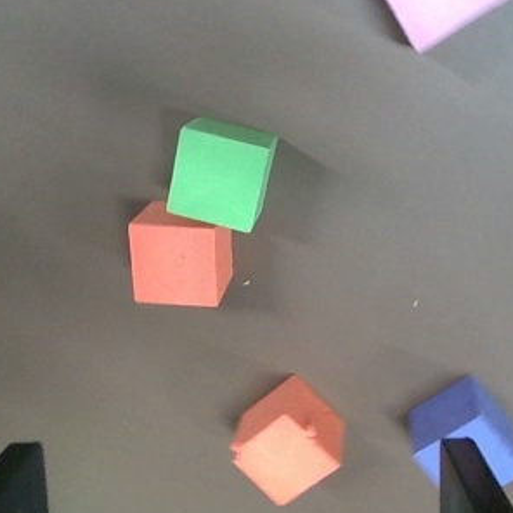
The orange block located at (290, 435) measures 8.1 cm across.
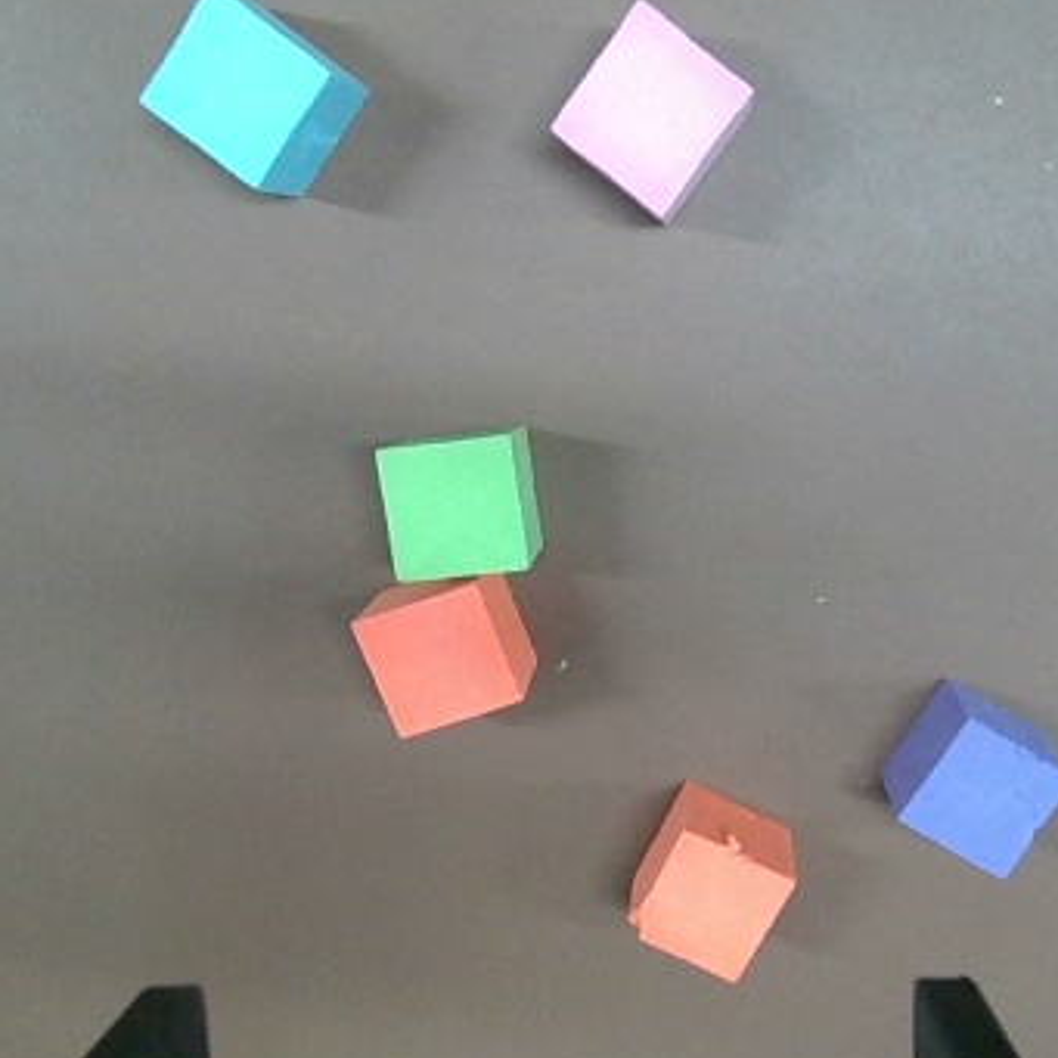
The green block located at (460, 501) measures 6.5 cm across.
